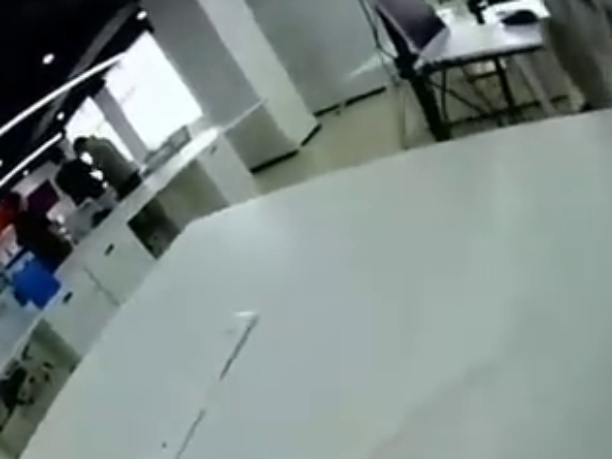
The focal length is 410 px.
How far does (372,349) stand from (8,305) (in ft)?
7.858

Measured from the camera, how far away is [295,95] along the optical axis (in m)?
4.692

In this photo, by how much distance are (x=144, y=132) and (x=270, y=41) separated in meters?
2.272

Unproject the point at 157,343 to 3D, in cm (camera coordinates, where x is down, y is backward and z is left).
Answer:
(20.6, -72.9, 28.7)

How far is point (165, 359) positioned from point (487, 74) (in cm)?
315.2

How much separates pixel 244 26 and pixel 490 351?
4782mm

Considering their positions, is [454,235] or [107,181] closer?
[454,235]

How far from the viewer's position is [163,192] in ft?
11.320

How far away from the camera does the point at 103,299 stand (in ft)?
7.268

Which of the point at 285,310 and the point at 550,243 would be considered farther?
the point at 285,310

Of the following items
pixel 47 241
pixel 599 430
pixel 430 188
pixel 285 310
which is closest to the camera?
pixel 599 430

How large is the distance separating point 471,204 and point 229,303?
427mm

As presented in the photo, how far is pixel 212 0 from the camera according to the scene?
4.038m

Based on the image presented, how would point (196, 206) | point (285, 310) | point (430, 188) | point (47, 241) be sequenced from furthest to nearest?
point (47, 241) → point (196, 206) → point (430, 188) → point (285, 310)

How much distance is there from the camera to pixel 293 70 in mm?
4886

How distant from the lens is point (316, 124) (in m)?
4.907

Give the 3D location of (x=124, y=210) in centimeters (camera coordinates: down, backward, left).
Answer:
(-18.7, -292.7, 137.5)

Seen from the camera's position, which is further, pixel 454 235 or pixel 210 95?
pixel 210 95

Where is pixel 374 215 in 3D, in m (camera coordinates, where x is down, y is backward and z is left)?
(-0.023, -0.673, -0.112)

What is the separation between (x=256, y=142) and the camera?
462.8 cm

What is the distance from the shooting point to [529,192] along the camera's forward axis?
507 mm

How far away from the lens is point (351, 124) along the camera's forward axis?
4.328 metres

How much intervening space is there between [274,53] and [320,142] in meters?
1.322
